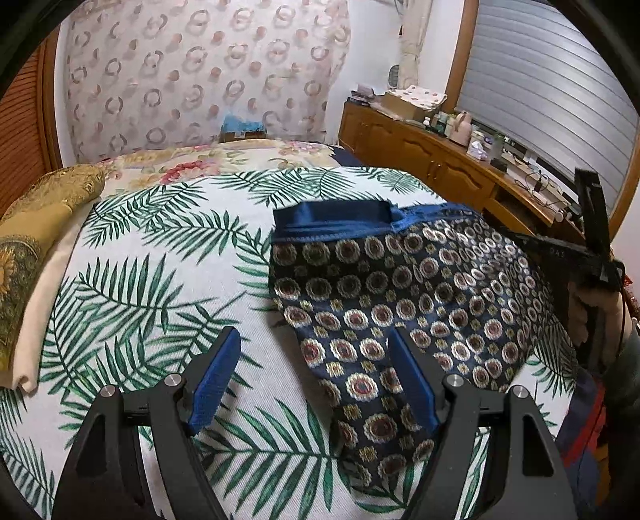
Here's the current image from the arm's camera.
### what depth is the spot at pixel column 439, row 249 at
18.1 centimeters.

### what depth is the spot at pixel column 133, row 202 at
23.9 centimeters.

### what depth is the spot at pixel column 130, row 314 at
14.2 centimeters.

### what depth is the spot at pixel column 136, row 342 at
13.0 centimeters.

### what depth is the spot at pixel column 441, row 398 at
6.4 centimeters.

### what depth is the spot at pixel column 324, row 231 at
14.9 centimeters.

